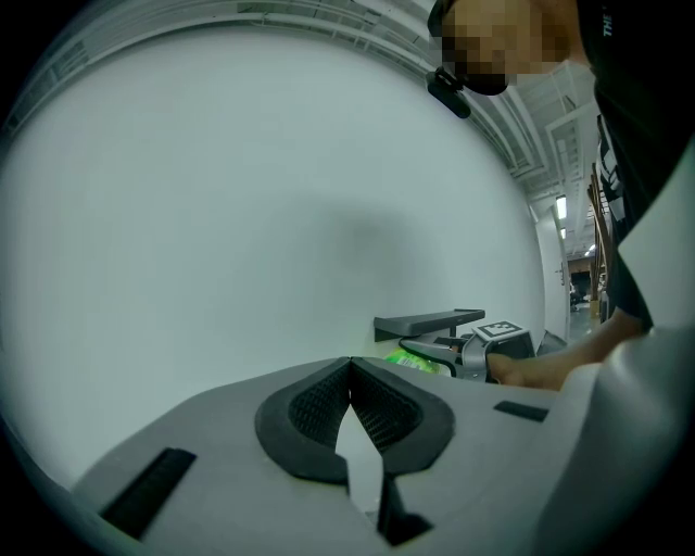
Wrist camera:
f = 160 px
I'd like to know the distance between pixel (300, 340) and pixel (471, 148).
A: 67 cm
B: 195 cm
C: 95 cm
D: 136 cm
D
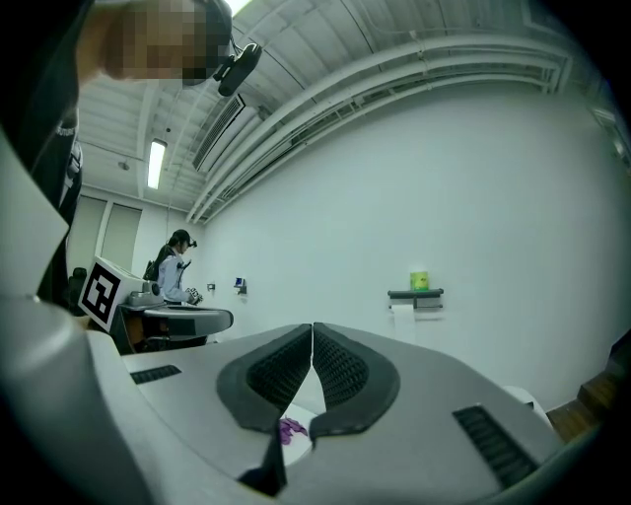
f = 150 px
I'd like to know the distance between pixel (323, 207) and pixel (365, 320).
A: 428 cm
B: 197 cm
C: 91 cm
D: 42 cm
C
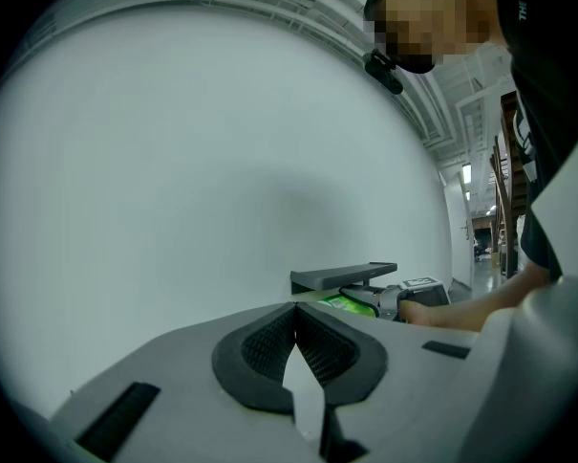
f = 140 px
I'd like to know the distance between pixel (237, 322) and pixel (199, 139).
A: 113 cm
B: 210 cm
C: 32 cm
D: 60 cm
C
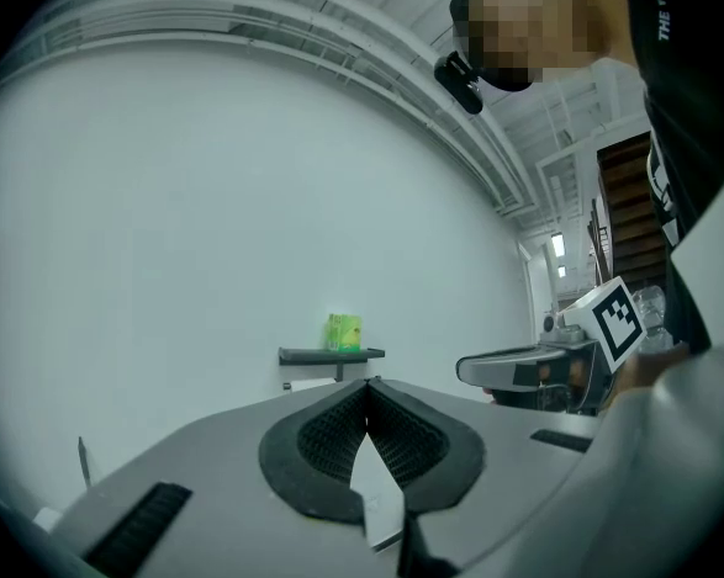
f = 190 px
I'd like to know the distance between pixel (500, 143) and pixel (417, 125).
A: 76 cm
B: 35 cm
C: 16 cm
D: 166 cm
A
